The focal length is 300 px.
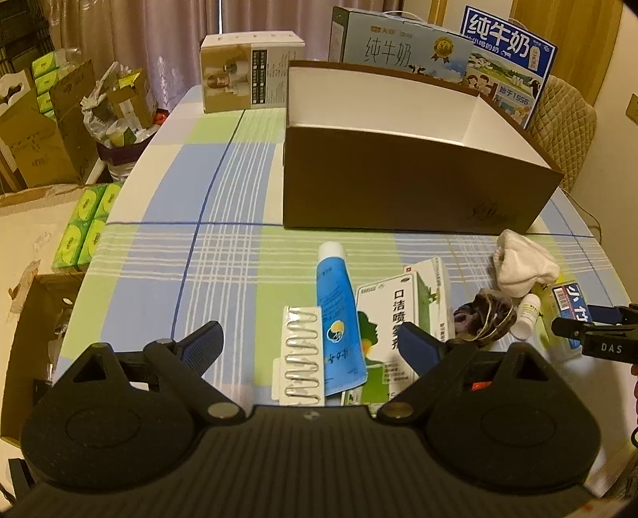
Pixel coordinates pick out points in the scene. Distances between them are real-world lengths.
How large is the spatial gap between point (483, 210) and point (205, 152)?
38.6cm

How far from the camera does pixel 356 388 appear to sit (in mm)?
184

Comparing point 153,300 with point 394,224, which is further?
point 394,224

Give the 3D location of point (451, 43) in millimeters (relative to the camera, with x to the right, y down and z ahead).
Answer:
(274, -420, 434)

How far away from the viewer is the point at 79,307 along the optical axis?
229mm

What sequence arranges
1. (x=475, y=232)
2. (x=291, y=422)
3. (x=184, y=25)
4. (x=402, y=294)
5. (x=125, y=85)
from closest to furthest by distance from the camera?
(x=291, y=422)
(x=402, y=294)
(x=475, y=232)
(x=125, y=85)
(x=184, y=25)

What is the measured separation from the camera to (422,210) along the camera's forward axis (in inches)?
12.12

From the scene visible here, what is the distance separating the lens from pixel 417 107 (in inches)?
17.57

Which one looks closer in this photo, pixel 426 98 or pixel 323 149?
pixel 323 149

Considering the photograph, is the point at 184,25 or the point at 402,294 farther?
the point at 184,25

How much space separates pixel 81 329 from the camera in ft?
0.703

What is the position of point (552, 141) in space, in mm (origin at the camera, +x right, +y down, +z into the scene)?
(745, -353, 650)

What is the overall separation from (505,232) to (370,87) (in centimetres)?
30.8

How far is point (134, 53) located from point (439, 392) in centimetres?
168.6

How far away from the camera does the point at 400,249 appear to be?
0.318 meters

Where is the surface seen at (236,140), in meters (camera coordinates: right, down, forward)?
(-0.120, -0.178, 0.429)

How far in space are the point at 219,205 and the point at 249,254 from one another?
8.5 cm

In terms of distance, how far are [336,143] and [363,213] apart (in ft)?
0.300

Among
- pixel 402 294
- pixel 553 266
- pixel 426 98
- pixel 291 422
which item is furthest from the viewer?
pixel 426 98

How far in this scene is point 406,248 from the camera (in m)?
0.319

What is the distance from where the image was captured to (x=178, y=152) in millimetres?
400

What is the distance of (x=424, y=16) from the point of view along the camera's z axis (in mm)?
827

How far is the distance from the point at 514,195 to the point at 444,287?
0.571 feet
